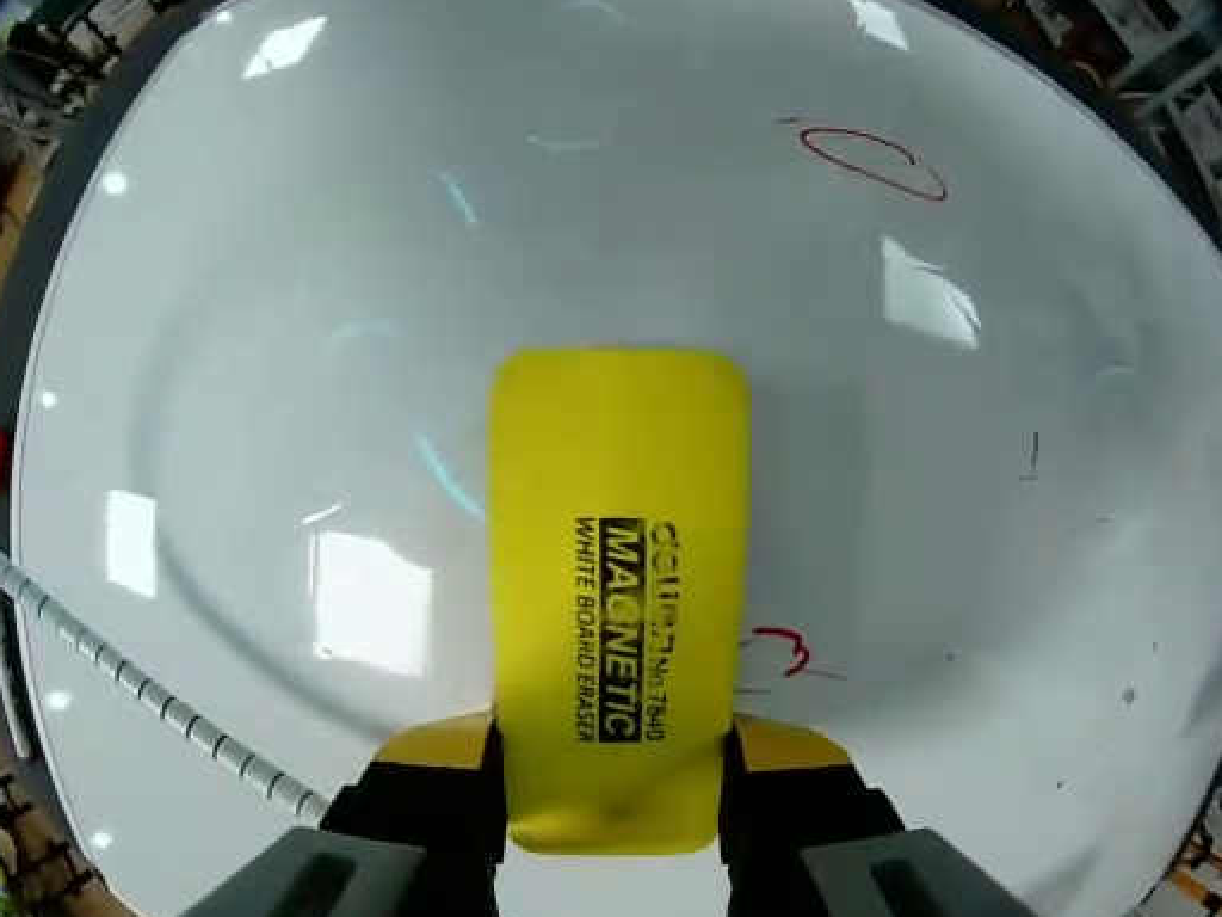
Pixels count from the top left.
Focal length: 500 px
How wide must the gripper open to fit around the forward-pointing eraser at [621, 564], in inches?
1.8 inches
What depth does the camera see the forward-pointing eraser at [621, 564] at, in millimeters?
85 millimeters
